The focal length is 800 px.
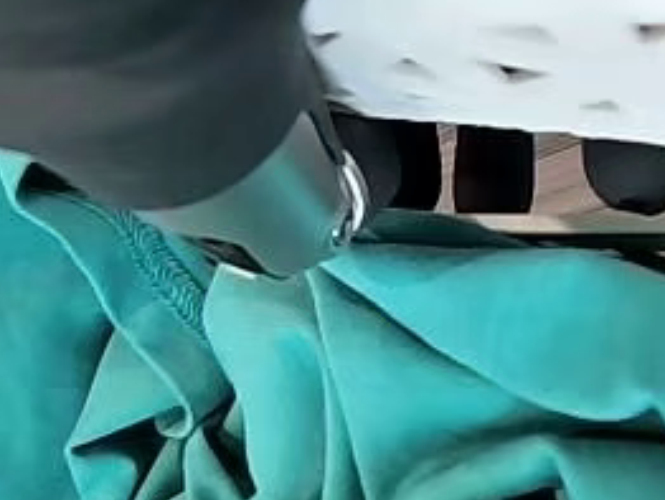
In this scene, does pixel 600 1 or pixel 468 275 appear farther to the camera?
pixel 468 275

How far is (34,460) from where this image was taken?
0.171 metres

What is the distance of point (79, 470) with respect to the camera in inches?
6.50

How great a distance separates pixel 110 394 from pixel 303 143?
104mm

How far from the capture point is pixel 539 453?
0.298 feet

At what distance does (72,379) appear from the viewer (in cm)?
17.2

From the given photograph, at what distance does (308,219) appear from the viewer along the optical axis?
0.083m

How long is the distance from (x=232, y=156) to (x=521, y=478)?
0.052 m

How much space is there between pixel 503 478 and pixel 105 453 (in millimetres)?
95

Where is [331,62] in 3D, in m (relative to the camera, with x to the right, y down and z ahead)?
(0.000, -0.017, 0.071)

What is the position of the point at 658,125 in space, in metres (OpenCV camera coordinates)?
(0.030, -0.011, 0.069)

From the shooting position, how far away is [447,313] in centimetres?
9.8

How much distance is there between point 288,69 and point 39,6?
0.068ft

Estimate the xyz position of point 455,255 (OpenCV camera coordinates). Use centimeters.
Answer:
(1.6, 0.1, 10.2)

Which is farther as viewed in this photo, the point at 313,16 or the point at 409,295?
the point at 409,295

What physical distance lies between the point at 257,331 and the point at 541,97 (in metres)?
0.072

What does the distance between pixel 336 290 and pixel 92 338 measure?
7.9 centimetres

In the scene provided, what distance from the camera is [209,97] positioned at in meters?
0.061

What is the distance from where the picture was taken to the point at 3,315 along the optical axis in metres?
0.166

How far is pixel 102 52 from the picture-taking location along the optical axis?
5.4cm

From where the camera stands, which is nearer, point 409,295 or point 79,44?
point 79,44
